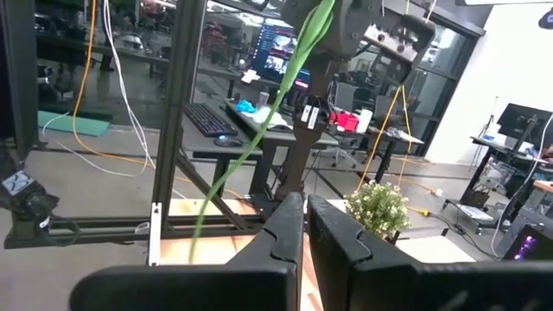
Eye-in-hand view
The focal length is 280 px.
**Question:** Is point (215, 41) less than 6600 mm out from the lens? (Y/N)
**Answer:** Y

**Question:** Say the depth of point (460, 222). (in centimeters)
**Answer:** 318.0

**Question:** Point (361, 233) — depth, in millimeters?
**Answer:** 72

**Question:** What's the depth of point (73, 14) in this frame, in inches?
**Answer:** 104.4

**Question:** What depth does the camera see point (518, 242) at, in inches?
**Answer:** 97.4

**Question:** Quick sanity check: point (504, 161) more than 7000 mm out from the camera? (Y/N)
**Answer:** N

